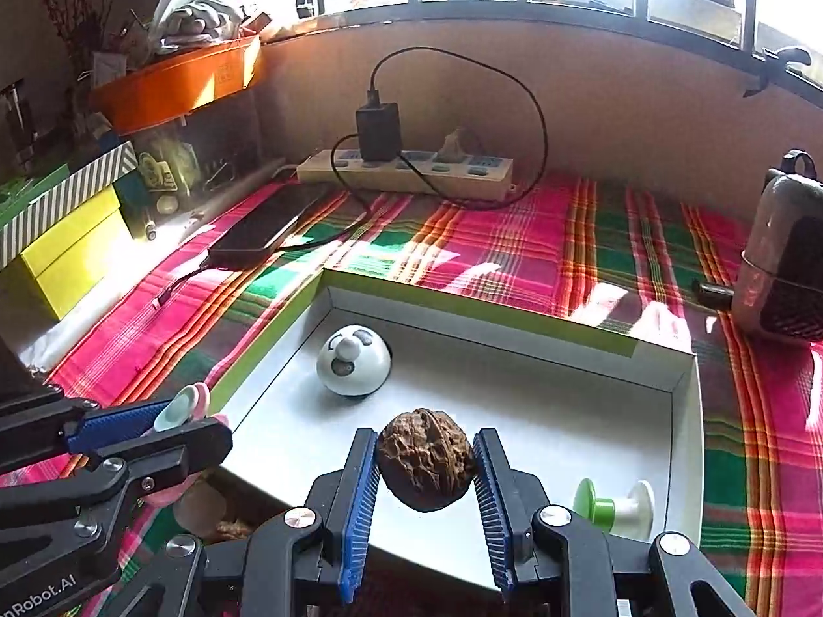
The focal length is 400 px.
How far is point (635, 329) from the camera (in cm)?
25.3
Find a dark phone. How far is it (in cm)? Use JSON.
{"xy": [274, 219], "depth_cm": 37.4}
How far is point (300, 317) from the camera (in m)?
0.248
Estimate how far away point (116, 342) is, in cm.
28.0
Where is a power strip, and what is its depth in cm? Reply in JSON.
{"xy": [480, 178], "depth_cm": 38.2}
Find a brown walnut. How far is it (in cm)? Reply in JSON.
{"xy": [426, 463], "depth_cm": 10.4}
